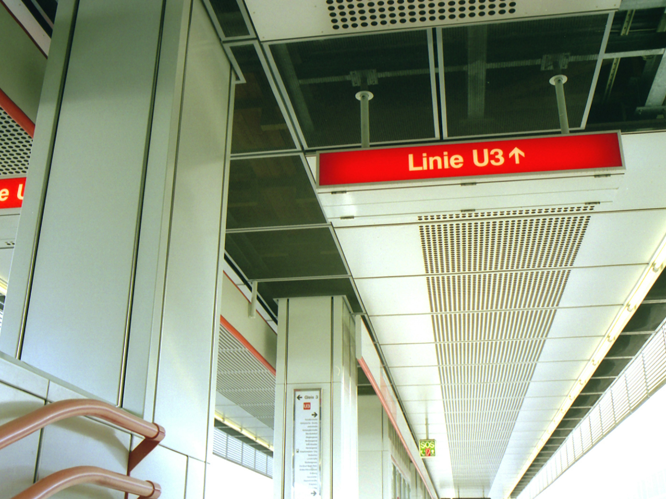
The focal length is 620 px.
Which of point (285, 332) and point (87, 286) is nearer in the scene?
point (87, 286)

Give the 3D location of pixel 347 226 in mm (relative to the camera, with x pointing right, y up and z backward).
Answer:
(129, 203, -5357)

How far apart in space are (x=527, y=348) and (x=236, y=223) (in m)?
4.96

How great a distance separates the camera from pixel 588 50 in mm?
3572

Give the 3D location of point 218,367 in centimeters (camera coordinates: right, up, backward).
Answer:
(-156, -163, -846)

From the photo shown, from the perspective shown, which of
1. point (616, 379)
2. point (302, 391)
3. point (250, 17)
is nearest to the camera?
point (250, 17)

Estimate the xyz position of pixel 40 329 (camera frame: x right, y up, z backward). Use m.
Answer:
(-1.14, -0.31, -2.41)

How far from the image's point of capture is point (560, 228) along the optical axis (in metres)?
5.31

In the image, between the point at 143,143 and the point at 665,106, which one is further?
the point at 665,106

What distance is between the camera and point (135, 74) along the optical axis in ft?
9.41

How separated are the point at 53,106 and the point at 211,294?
3.84ft

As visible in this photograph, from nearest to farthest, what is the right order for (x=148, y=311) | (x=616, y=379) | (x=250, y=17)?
1. (x=148, y=311)
2. (x=250, y=17)
3. (x=616, y=379)

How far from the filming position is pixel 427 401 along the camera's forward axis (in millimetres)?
11287

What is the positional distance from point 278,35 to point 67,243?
1665 mm

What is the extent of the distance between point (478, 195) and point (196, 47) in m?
1.69

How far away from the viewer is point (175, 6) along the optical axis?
298 cm

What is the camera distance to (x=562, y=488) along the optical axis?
21.6 m

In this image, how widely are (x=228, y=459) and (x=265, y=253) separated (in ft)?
28.2

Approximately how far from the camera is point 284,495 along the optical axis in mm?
6004

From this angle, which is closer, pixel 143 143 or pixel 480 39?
pixel 143 143

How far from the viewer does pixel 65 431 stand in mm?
1847

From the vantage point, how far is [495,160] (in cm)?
323

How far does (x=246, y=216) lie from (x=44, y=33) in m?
2.28
